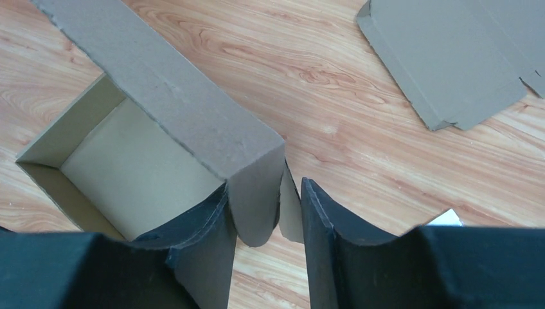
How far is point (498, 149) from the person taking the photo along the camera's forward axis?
382 mm

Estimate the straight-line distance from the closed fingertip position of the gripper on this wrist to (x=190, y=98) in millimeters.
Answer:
57

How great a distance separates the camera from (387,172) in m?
0.380

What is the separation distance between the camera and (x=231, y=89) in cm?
40.9

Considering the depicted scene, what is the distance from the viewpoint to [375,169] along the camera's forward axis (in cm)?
38.1

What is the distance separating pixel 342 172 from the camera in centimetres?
38.2

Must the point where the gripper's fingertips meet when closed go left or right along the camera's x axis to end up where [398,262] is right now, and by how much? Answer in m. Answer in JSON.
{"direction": "right", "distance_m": 0.024}

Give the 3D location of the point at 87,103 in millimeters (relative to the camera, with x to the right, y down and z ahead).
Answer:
(-241, -65, 360)

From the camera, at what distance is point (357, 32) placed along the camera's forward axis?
1.378ft

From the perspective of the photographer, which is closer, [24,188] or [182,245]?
[182,245]

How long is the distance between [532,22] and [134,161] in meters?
0.624

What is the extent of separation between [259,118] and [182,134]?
0.279 meters

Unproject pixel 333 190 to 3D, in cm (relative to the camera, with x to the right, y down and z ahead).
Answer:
(8.7, 5.2, 37.7)

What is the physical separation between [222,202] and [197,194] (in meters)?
0.285

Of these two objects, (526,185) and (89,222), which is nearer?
(89,222)

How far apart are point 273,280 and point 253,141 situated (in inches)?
11.25

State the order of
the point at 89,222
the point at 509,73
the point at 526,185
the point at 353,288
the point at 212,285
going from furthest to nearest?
the point at 509,73 > the point at 526,185 > the point at 89,222 > the point at 212,285 > the point at 353,288

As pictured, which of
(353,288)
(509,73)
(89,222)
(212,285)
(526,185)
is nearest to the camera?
(353,288)

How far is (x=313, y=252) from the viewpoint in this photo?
9.8 centimetres

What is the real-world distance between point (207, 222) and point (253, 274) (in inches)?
12.03

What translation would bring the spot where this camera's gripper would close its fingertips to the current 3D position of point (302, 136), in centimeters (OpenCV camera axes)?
(5.2, -4.1, 24.3)

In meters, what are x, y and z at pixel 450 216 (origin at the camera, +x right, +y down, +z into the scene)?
(0.241, 0.085, 0.365)

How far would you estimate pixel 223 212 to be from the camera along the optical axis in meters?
0.104

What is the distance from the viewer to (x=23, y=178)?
39.1 cm

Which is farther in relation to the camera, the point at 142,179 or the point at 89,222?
the point at 142,179

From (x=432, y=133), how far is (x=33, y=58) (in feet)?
2.009

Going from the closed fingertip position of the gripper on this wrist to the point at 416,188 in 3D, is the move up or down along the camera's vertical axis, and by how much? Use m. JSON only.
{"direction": "down", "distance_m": 0.031}
